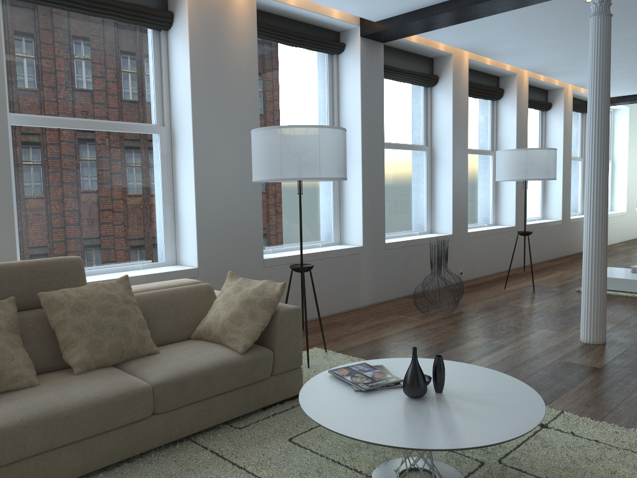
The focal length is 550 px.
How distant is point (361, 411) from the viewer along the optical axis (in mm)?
2198

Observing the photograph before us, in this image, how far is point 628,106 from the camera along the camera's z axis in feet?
40.3

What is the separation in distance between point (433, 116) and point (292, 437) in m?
5.51

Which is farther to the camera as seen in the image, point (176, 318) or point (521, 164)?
point (521, 164)

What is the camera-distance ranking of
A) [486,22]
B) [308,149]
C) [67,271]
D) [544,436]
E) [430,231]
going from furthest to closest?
[430,231] > [486,22] > [308,149] > [67,271] > [544,436]

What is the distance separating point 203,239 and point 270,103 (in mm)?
1694

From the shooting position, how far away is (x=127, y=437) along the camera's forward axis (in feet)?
8.47

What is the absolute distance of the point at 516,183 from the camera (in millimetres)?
8546

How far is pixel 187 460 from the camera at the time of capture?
2624 mm

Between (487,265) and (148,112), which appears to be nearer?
(148,112)

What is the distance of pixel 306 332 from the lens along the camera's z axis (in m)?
3.99

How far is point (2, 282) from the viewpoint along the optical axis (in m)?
2.82

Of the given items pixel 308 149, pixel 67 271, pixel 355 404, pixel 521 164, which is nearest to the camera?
pixel 355 404

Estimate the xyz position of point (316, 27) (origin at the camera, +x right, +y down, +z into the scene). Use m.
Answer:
(-0.02, -2.20, 5.75)

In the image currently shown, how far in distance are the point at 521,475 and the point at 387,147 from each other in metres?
4.83

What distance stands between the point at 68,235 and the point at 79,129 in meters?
0.79

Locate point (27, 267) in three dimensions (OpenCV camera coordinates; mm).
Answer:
(-1541, 153, 2922)

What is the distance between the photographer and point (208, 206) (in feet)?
15.0

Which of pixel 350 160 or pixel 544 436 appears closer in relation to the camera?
pixel 544 436

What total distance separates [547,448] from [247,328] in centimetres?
167

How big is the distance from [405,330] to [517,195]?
449 centimetres

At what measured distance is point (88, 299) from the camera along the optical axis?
9.64 ft

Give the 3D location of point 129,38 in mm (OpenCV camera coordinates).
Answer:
(-1509, -1598, 4408)
